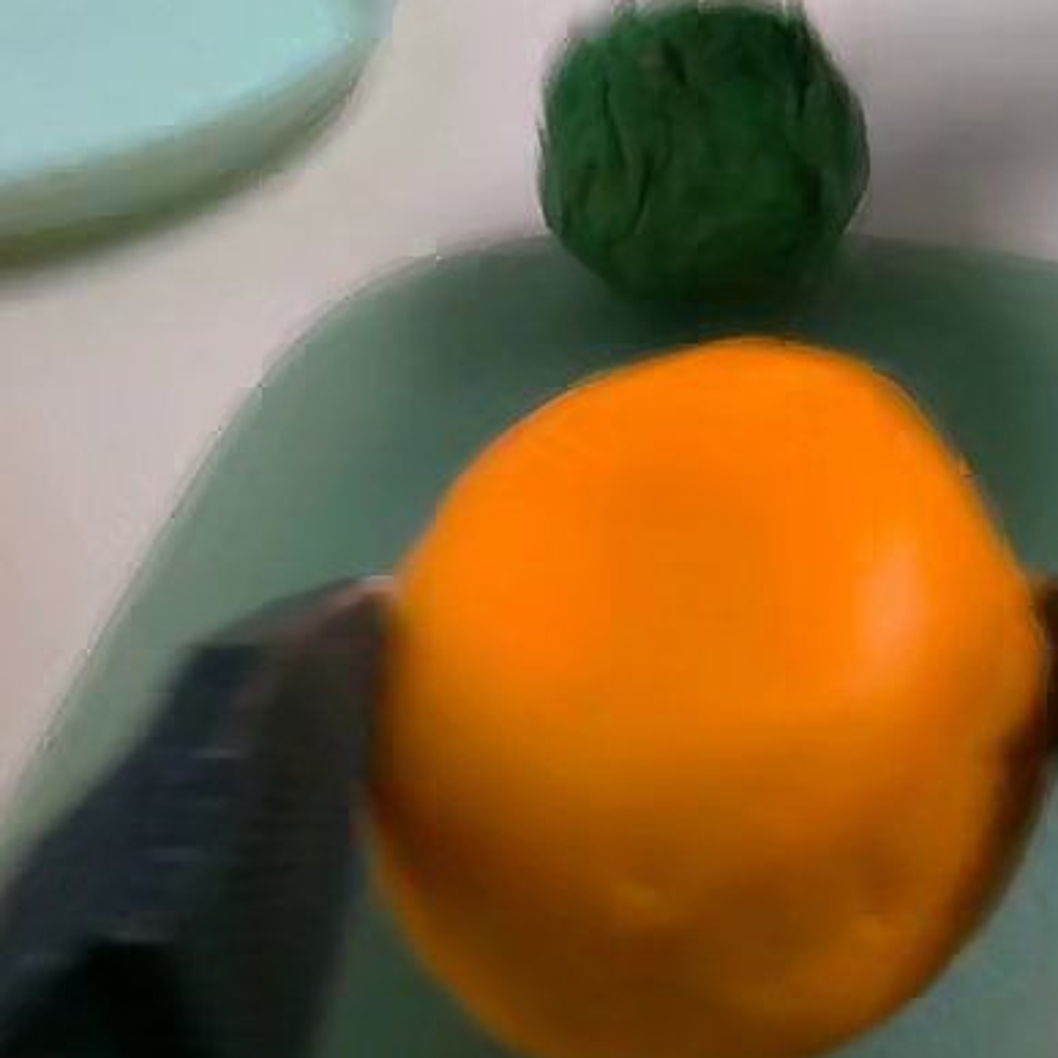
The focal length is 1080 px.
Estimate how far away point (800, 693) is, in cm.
8.2
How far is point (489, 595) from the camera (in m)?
0.09
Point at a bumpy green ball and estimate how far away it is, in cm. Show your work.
Location: (704, 175)
Endpoints: (543, 154), (865, 154)
Apparent size = 865 - 543 = 322 px
Physical size ~ 5.6 cm
Depth = focal length * physical size / apparent size = 1080 * 5.6 / 322 = 18.8 cm
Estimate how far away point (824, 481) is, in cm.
9.3
